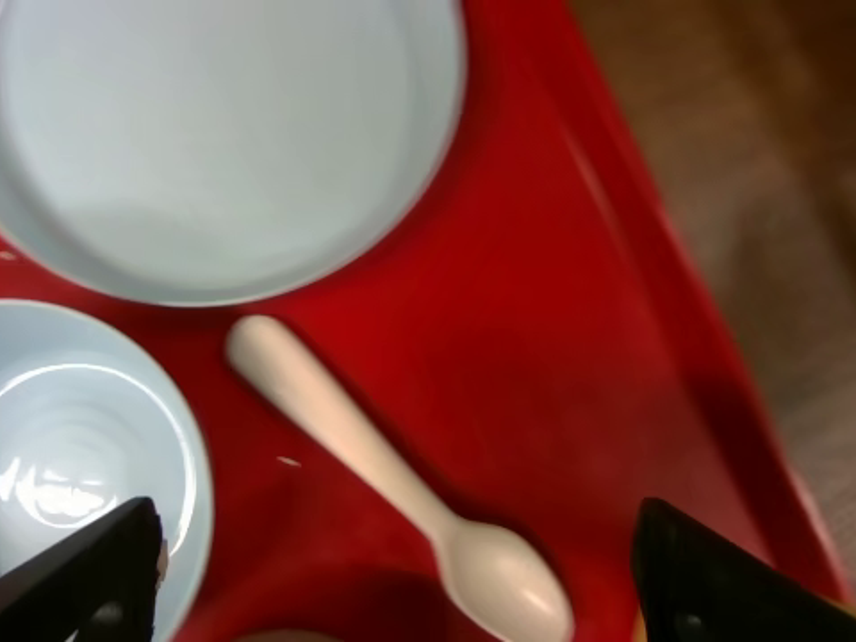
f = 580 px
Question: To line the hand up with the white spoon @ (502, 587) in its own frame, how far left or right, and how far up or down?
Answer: 3.6 centimetres to the right / 10.4 centimetres down

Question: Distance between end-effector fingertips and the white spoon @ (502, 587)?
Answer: around 13.2 centimetres

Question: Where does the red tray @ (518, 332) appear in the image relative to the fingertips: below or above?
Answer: above

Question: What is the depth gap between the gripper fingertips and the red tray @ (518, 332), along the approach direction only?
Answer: around 12.7 centimetres

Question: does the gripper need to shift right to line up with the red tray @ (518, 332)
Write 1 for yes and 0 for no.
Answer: 1

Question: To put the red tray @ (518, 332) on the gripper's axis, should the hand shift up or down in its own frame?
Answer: down

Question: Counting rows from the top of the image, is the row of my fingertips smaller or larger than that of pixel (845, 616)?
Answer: smaller

